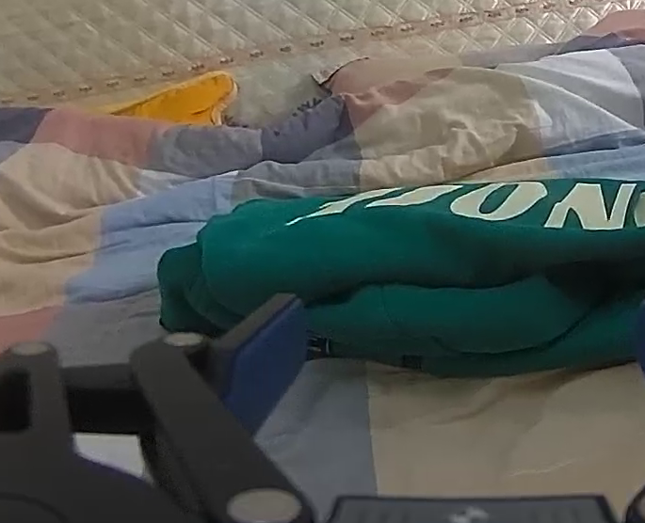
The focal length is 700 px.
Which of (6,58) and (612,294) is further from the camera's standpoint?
(6,58)

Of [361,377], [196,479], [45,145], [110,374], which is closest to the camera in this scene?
[196,479]

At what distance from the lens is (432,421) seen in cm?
46.5

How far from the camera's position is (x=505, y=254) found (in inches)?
18.03

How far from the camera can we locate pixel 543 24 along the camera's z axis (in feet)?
4.024

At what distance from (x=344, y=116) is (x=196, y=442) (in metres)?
0.951

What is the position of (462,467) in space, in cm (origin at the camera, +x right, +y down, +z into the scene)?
(8.2, 13.0, 41.6)

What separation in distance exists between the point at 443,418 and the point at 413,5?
948mm

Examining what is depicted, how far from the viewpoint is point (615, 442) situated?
0.393m

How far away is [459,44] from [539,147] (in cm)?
48.8

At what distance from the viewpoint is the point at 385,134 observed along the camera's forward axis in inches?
36.11

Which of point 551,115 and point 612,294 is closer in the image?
point 612,294

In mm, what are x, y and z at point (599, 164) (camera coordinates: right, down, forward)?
(328, -113, 778)

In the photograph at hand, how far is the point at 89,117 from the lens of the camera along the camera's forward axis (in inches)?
40.37

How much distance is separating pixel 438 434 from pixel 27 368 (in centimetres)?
39.4

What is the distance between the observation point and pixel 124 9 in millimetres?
1216

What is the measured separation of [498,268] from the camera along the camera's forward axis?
0.463 m

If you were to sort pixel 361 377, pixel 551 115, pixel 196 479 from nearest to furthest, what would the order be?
pixel 196 479
pixel 361 377
pixel 551 115

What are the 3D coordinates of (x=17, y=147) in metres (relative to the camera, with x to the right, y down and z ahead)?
(-0.489, -0.158, 1.022)

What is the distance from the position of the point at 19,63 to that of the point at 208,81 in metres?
0.403

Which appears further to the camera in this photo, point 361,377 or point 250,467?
point 361,377

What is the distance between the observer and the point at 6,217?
945 mm

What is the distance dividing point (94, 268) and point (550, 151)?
1.894ft
